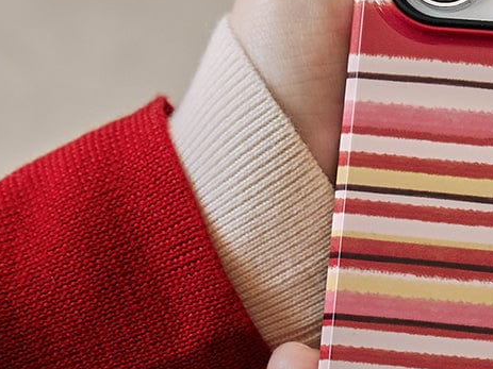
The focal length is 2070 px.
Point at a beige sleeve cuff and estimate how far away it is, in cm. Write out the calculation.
Pixel: (257, 191)
Opposite edges: (215, 29), (305, 341)
Apparent size = √((305 - 215)² + (341 - 29)²) = 325 px
Real size ≈ 6.4 cm
Depth = focal length · real size / apparent size = 2070 · 6.4 / 325 = 40.8 cm
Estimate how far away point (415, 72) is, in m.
0.390
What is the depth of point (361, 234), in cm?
38.5
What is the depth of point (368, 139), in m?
0.387
